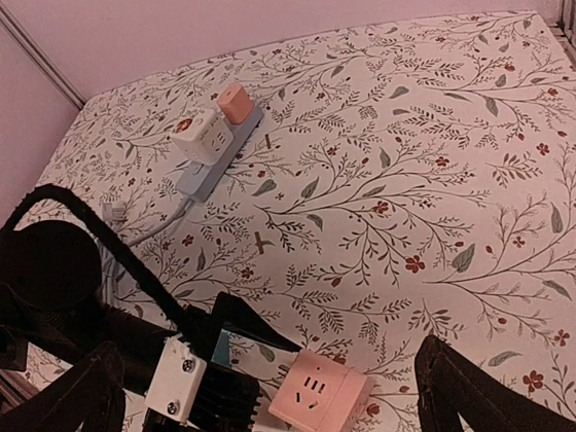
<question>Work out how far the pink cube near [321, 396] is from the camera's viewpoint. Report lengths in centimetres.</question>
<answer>22.4</answer>
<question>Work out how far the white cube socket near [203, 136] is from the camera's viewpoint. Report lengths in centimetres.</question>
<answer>43.3</answer>
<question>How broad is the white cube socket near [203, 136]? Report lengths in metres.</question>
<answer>0.073</answer>
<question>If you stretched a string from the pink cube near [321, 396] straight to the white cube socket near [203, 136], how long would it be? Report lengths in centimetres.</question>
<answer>32.3</answer>
